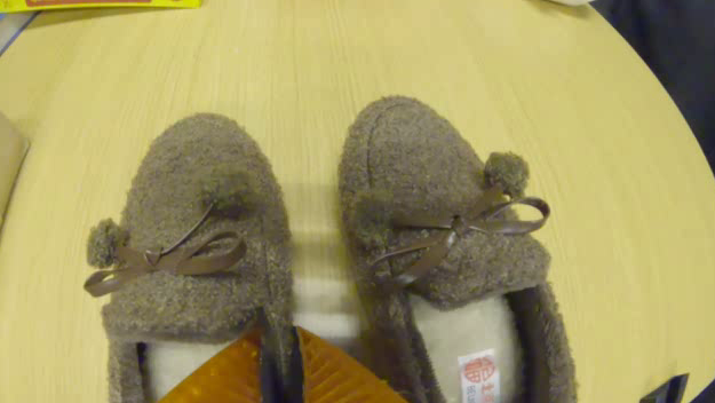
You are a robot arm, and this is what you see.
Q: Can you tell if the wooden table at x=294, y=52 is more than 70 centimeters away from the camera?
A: No
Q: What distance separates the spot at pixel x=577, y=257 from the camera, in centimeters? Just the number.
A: 22.1
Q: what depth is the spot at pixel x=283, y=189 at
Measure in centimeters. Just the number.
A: 22.2
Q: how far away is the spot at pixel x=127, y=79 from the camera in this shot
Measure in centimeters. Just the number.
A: 25.2
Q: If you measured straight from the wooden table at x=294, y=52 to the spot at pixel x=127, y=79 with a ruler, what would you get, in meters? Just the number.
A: 0.149
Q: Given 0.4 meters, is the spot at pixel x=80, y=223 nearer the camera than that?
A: Yes
